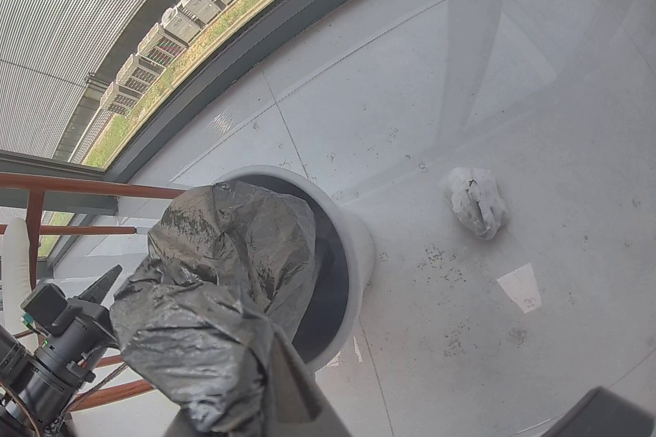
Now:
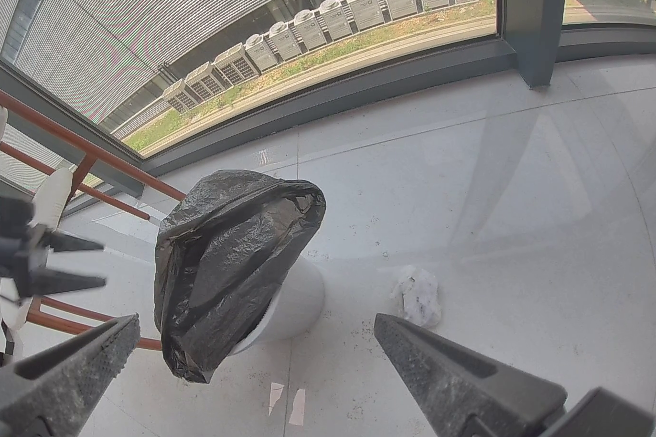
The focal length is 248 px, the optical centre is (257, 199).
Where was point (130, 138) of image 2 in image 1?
[87, 159]
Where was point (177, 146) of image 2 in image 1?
[134, 143]
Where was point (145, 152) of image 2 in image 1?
[106, 166]
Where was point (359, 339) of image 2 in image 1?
[429, 270]
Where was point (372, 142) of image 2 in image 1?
[353, 49]
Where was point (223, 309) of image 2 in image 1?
[290, 318]
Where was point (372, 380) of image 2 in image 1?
[458, 308]
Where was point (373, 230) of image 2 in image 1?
[397, 144]
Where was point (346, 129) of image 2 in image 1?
[317, 46]
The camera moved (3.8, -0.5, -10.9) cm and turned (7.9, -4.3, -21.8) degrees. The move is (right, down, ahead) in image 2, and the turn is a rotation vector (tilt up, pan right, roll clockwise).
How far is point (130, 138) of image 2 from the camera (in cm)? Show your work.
Match in image 1: (87, 159)
Lens distortion: too large to triangulate
Estimated depth: about 102.1 cm
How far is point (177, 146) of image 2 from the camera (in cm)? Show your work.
Match in image 1: (134, 143)
Lens distortion: too large to triangulate
Estimated depth: about 99.2 cm
